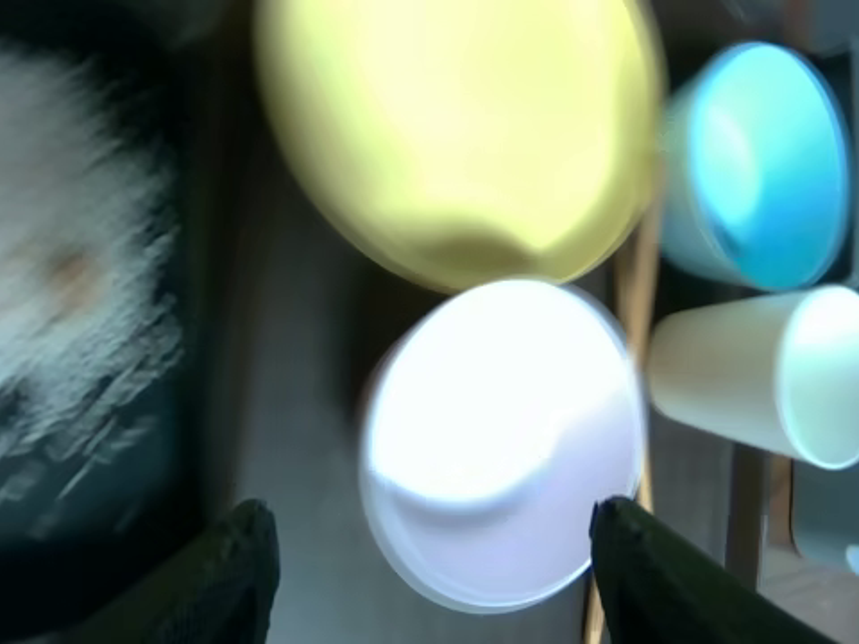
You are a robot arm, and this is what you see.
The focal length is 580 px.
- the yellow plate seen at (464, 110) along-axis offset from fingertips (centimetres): 20
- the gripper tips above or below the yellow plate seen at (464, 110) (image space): below
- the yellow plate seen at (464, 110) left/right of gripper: right
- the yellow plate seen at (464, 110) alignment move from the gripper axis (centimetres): right: 2 / up: 4
